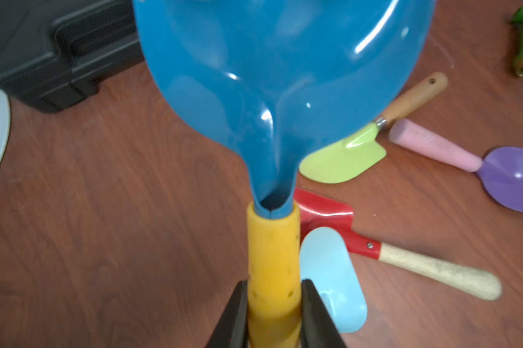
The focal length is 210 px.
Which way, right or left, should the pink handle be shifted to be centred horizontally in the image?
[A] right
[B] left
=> [B]
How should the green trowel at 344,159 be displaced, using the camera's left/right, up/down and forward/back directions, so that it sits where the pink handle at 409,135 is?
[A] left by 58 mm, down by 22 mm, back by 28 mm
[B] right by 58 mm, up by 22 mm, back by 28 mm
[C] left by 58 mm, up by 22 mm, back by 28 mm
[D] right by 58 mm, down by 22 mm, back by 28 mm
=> [B]
